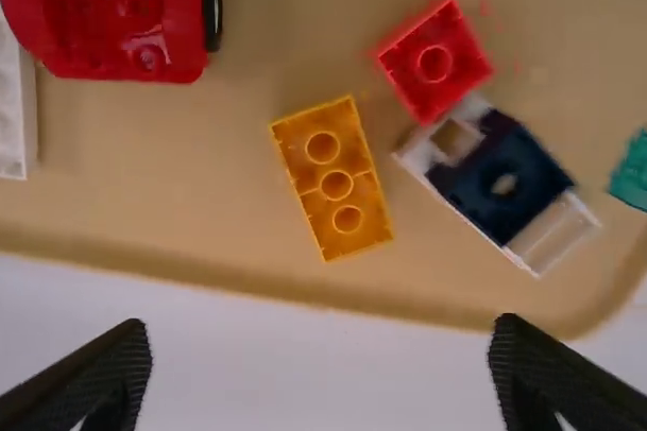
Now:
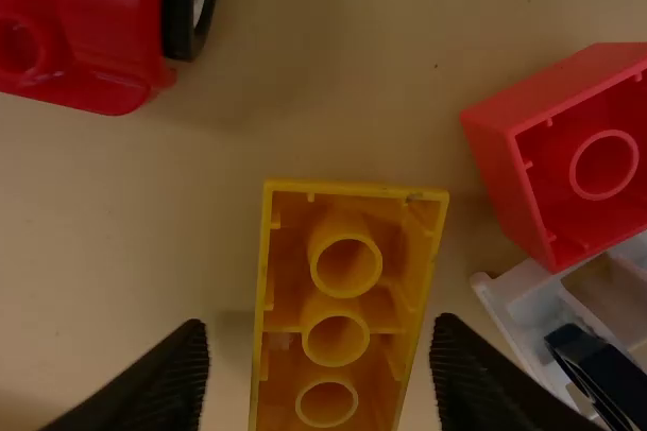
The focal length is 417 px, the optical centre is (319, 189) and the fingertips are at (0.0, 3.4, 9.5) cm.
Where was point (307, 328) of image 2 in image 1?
[319, 184]
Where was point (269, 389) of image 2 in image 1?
[315, 221]
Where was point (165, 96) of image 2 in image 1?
[208, 70]
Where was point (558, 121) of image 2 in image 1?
[403, 45]
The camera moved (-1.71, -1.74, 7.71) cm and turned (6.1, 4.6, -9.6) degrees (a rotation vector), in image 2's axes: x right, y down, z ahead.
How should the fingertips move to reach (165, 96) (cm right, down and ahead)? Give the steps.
Same point in image 1: (208, 70)
Lens distortion: small
With the camera's turn undone = (208, 70) rotated by (-6.1, -4.6, 9.6) degrees = (193, 95)
Shift in x = 193 − 165 = 28 px
Pixels from centre = 193 − 319 = -126 px
Depth = (focal length × move right − pixels from centre × move ahead) / shift = (417 × (-1.71) − (-126) × 7.71) / 28 = (-713.07 − (-971.46)) / 28 = 258.39 / 28 = 9.2 cm
Right of the camera = (x − centre x) × depth / focal length = (165 − 319) × 9.2 / 417 = -3.4 cm
Down from the camera = (y − centre y) × depth / focal length = (96 − 189) × 9.2 / 417 = -2.1 cm
Offset = (right, down, depth) − fingertips = (-3.4, -2.1, 9.2) − (0.0, 3.4, 9.5) = (-3.4, -5.5, -0.3) cm
If I closed now, would that point be between the fingertips? no
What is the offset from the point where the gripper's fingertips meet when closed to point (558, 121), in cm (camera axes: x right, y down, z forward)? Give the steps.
Same point in image 1: (403, 45)
Lens distortion: small
With the camera's turn undone = (403, 45) rotated by (-6.1, -4.6, 9.6) degrees = (385, 107)
Shift in x = 385 − 558 = -173 px
Pixels from centre = 385 − 319 = 66 px
Depth = (focal length × move right − pixels from centre × move ahead) / shift = (417 × (-1.71) − 66 × 7.71) / (-173) = (-713.07 − 508.86) / (-173) = -1221.93 / (-173) = 7.1 cm
Right of the camera = (x − centre x) × depth / focal length = (558 − 319) × 7.1 / 417 = 4.1 cm
Down from the camera = (y − centre y) × depth / focal length = (121 − 189) × 7.1 / 417 = -1.2 cm
Offset = (right, down, depth) − fingertips = (4.1, -1.2, 7.1) − (0.0, 3.4, 9.5) = (4.1, -4.6, -2.4) cm
If I closed now, would that point be between the fingertips? no
